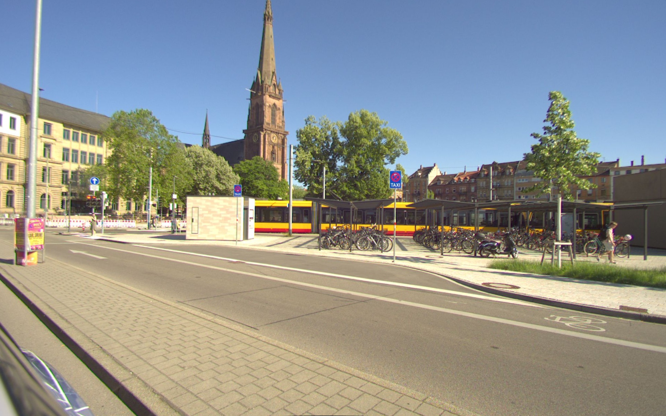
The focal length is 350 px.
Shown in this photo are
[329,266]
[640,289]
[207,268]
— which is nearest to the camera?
[640,289]

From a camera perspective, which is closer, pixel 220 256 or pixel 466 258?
pixel 220 256

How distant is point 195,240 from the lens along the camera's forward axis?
22386mm

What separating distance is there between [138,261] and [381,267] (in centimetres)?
816

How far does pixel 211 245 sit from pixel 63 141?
6837cm

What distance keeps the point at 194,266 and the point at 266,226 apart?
22.7 m

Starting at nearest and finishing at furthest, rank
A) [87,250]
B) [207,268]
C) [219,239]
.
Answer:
[207,268], [87,250], [219,239]

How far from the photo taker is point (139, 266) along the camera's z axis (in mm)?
10520

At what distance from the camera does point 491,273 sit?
10.4 m

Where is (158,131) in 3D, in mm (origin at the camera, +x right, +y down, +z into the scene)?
(-31966, -13901, 65452)

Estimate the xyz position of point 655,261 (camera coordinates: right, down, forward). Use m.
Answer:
(13.93, 2.27, 14.70)

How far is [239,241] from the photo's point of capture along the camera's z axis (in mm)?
22040

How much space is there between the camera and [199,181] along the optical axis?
68.8m

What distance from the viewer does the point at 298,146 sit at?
66203mm

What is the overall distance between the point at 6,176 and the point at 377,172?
213 ft

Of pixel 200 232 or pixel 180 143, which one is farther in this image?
pixel 180 143

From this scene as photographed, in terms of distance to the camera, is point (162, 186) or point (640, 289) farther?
point (162, 186)

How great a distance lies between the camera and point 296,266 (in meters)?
11.4

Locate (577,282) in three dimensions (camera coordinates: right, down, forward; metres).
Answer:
(6.37, 1.87, 8.85)

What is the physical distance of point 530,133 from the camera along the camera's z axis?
1174 centimetres

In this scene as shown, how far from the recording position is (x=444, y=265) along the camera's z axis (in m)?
12.3

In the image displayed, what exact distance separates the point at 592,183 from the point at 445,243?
23.8ft

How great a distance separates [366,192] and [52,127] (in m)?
61.0
